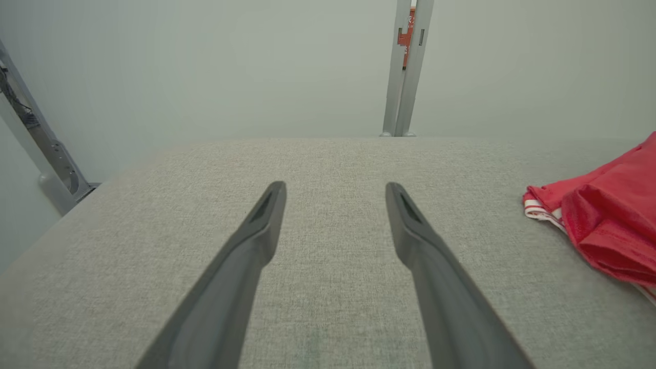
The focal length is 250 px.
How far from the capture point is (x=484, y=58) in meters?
0.62

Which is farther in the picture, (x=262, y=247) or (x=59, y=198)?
(x=59, y=198)

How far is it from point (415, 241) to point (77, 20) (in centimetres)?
88.6

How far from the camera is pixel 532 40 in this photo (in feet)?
1.94

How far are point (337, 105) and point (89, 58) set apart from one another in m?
0.66

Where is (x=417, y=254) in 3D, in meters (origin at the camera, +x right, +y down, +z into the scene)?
(0.028, 0.025, 0.079)

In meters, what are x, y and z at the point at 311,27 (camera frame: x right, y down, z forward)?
(-0.042, -0.348, 0.580)

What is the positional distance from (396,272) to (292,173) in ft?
0.56

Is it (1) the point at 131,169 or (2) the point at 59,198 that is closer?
(1) the point at 131,169

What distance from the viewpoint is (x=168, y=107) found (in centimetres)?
68.3

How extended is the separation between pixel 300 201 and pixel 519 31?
2.264 feet

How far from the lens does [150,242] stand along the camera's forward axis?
0.745 ft

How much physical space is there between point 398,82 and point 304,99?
0.829ft

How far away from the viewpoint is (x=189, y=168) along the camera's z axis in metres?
0.34

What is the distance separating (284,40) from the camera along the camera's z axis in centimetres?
59.4

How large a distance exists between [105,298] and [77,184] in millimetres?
903

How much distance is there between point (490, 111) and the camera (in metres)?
0.70

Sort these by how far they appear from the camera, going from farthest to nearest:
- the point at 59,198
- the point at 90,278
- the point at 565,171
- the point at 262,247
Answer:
the point at 59,198
the point at 565,171
the point at 90,278
the point at 262,247

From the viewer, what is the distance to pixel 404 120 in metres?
0.71

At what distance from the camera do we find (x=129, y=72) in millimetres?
629

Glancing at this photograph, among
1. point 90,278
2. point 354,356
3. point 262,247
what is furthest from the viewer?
point 90,278

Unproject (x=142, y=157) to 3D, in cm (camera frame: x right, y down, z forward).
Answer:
(-30.6, -3.0, 39.9)

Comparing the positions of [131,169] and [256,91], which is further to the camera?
[256,91]
